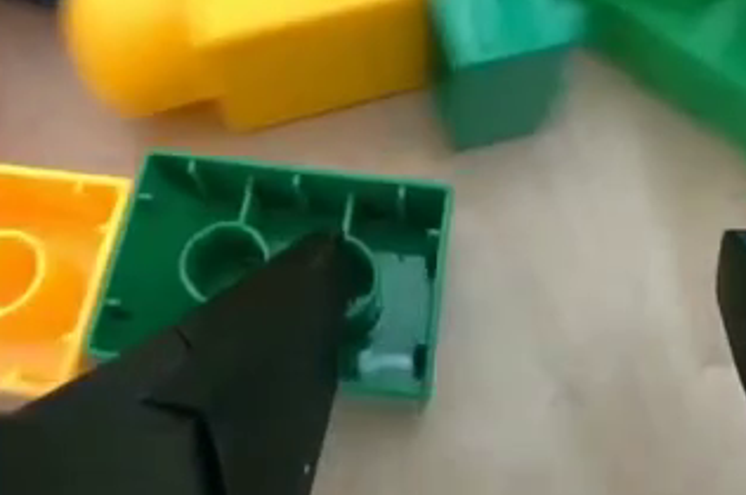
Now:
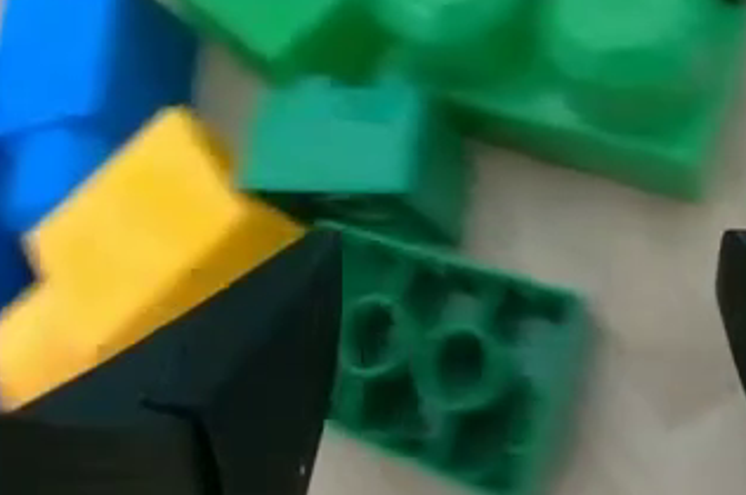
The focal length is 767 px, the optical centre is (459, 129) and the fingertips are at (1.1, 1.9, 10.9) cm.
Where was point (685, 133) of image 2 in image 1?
out of view
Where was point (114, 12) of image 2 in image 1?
out of view
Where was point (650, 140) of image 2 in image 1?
out of view
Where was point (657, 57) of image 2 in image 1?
out of view
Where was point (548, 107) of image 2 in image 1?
[709, 51]
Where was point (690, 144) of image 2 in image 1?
out of view
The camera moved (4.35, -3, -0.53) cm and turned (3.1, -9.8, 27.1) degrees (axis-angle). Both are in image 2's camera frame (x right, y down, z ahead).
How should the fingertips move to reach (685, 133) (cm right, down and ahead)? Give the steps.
Match in image 1: out of view, so can't triangulate
Depth ~ 12.2 cm
Right of the camera = (x - centre x) * depth / focal length = (685 - 459) * 12.2 / 767 = 3.6 cm
Down from the camera = (y - centre y) * depth / focal length = (133 - 129) * 12.2 / 767 = 0.1 cm
Offset = (right, down, depth) - fingertips = (3.6, 0.1, 12.2) - (1.1, 1.9, 10.9) = (2.5, -1.8, 1.3) cm
Between the fingers? no
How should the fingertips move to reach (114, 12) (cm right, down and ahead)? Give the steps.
Match in image 1: out of view, so can't triangulate
Depth ~ 16.4 cm
Right of the camera = (x - centre x) * depth / focal length = (114 - 459) * 16.4 / 767 = -7.4 cm
Down from the camera = (y - centre y) * depth / focal length = (12 - 129) * 16.4 / 767 = -2.5 cm
Offset = (right, down, depth) - fingertips = (-7.4, -2.5, 16.4) - (1.1, 1.9, 10.9) = (-8.5, -4.4, 5.5) cm
Between the fingers? no
